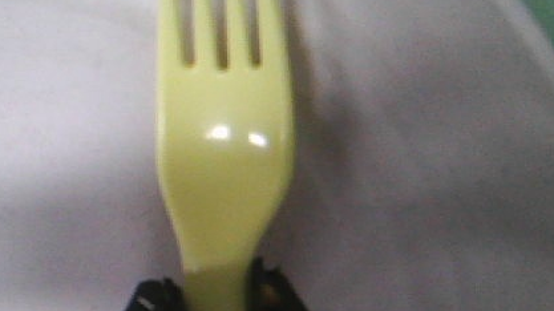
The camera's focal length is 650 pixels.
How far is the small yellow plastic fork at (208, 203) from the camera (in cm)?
11.4
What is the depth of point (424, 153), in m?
0.118
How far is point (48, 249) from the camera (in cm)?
13.6
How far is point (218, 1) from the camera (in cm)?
11.3
